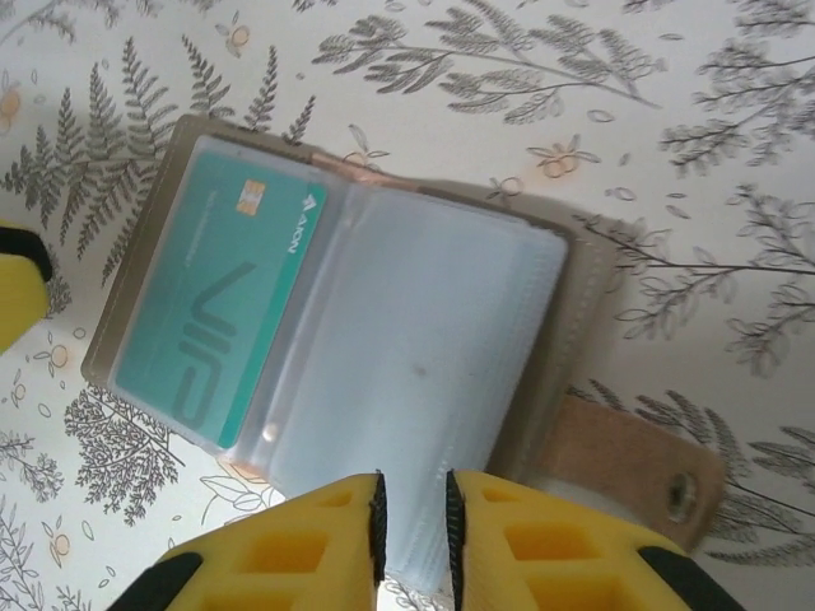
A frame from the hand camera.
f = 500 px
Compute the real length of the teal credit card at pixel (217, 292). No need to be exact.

I'd put the teal credit card at pixel (217, 292) at 86 millimeters.

